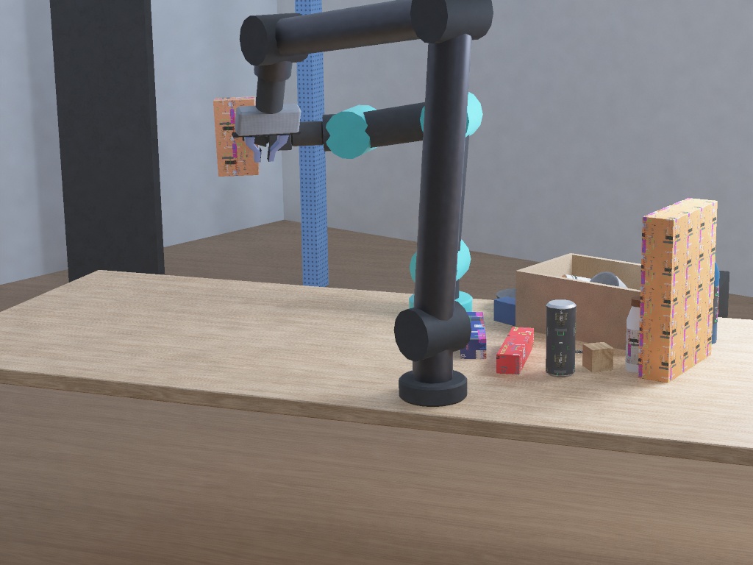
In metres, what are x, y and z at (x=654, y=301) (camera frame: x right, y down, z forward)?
(0.493, 0.033, 2.596)

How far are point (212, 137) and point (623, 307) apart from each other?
4167 mm

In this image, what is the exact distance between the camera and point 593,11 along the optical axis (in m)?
5.786

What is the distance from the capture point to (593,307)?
112.13 inches

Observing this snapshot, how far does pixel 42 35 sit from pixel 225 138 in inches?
120.42

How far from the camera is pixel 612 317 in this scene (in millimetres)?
2822

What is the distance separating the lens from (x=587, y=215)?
19.650ft

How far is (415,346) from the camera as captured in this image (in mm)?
2501

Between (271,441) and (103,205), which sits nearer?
(271,441)

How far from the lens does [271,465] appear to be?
154.78 inches

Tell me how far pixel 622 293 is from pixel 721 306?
1.777 meters

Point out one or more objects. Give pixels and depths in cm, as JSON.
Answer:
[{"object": "can", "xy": [560, 338], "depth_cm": 263.7}]

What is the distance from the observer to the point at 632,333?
8.745 feet

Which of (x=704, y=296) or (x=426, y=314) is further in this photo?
(x=704, y=296)

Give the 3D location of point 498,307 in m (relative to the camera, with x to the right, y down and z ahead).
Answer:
(0.251, 0.052, 3.022)

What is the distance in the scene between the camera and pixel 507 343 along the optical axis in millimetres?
2746

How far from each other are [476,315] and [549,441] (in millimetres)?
566

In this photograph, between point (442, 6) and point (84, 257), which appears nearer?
point (442, 6)
